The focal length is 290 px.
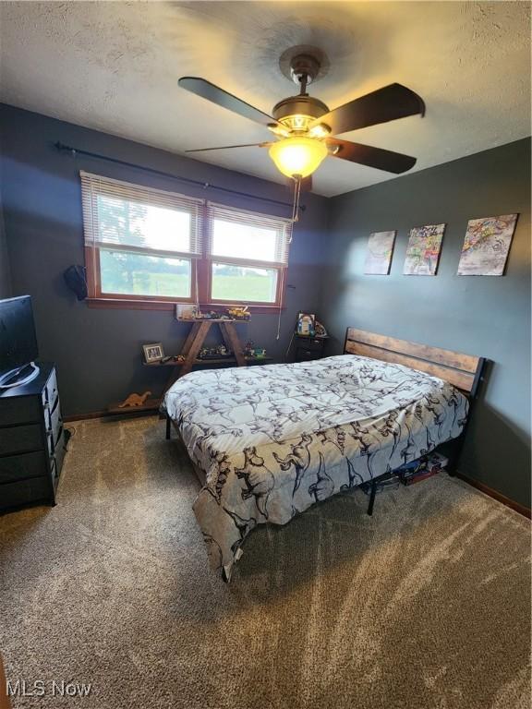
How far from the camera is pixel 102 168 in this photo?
258 cm

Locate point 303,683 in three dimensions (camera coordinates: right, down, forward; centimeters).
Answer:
(15, 128, 113)

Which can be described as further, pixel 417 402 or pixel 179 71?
pixel 417 402

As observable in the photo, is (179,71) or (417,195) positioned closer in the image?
(179,71)

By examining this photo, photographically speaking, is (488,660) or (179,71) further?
(179,71)

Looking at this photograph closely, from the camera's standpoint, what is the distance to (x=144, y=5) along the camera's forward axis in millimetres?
1271

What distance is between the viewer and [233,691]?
109 centimetres

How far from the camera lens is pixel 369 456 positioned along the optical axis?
1.77 meters

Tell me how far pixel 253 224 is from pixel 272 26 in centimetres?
208

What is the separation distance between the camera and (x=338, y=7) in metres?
1.21

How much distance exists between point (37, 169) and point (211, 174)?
150 centimetres

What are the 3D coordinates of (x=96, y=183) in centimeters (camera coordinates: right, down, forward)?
(-151, -152, 257)

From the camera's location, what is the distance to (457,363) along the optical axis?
2520mm

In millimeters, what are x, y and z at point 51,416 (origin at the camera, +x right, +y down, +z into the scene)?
(-1440, 418, 1942)

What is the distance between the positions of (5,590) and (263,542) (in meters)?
1.27

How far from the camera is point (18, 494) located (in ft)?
5.81

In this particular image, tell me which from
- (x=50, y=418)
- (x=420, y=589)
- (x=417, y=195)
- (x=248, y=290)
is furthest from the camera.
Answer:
(x=248, y=290)

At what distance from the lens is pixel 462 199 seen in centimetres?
247

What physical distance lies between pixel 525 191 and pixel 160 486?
11.3ft

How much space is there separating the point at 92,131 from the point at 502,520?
447cm

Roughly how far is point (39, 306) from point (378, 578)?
326cm

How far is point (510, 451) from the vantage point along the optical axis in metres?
2.24

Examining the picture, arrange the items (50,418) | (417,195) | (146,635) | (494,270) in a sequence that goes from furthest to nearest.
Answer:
(417,195) > (494,270) > (50,418) > (146,635)
